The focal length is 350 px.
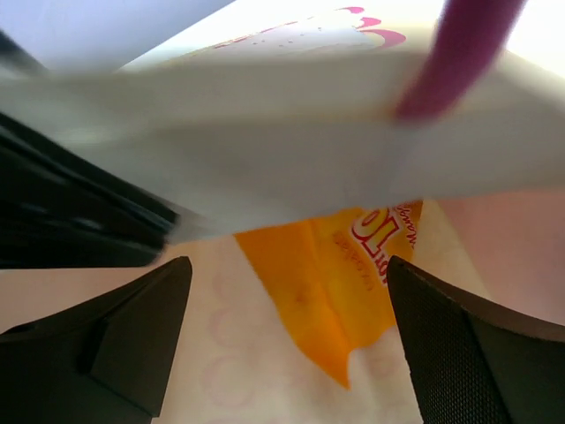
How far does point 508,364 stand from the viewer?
66 millimetres

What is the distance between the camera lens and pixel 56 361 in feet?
0.21

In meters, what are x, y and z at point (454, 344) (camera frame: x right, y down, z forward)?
(0.042, 0.033, 0.088)

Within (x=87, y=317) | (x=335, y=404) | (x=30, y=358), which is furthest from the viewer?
(x=335, y=404)

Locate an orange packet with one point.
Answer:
[327,291]

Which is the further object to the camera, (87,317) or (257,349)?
(257,349)

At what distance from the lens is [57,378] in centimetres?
6.5

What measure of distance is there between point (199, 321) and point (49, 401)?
0.686ft

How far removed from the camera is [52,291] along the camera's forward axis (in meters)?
0.30

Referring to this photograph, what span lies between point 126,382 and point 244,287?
177mm

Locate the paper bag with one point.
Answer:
(221,362)

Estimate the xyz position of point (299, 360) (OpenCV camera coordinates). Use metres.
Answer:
(0.007, 0.100, 0.241)

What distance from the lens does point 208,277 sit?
27.7cm

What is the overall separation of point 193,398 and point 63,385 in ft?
0.68

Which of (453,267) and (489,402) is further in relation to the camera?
(453,267)

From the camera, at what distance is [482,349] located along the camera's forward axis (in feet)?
0.25

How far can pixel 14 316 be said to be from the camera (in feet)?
0.99

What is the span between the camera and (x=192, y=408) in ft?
0.81

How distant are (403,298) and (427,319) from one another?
0.02m
